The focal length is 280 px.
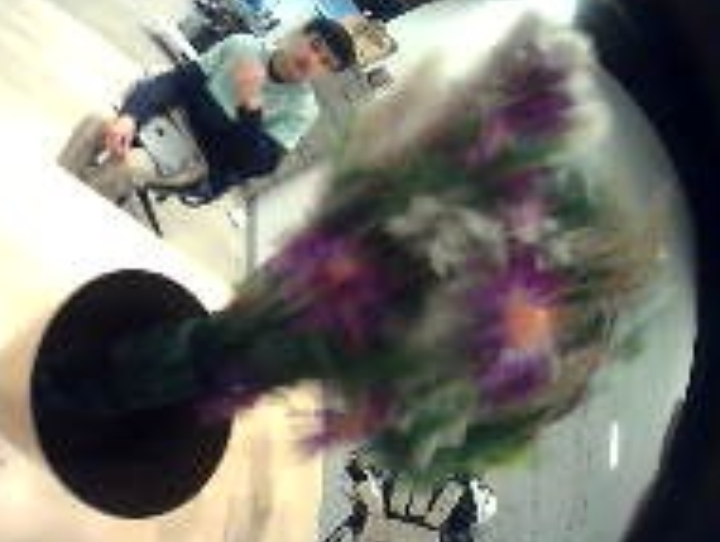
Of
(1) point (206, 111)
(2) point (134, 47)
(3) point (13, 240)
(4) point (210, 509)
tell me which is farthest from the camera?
(2) point (134, 47)

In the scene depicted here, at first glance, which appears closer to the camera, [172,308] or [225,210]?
[172,308]

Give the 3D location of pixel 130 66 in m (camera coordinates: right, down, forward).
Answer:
(-1.377, -1.583, 1.317)

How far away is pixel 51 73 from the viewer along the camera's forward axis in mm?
651

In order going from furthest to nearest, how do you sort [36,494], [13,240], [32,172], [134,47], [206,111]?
[134,47] → [206,111] → [32,172] → [13,240] → [36,494]

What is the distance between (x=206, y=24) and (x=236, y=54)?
119.37 inches

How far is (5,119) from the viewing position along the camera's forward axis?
40.5 centimetres

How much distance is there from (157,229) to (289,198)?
4.318 feet

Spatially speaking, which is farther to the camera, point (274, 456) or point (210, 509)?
point (274, 456)

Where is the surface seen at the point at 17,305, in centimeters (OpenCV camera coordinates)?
(-34.7, 4.0, 14.3)

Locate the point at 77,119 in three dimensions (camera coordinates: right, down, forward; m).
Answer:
(-1.201, -0.805, 0.782)

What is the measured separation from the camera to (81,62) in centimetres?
87.1

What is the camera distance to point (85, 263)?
251 millimetres

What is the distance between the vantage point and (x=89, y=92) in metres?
0.885

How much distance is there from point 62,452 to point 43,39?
2.094m

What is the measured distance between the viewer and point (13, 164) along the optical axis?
0.157 metres

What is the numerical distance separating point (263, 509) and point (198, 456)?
60.9 cm

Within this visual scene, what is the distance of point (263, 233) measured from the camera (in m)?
2.116

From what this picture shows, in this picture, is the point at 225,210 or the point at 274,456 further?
the point at 225,210

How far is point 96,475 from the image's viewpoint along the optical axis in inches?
2.45

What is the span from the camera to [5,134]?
0.146 m

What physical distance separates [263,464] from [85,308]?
25.11 inches

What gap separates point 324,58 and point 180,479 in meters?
0.865
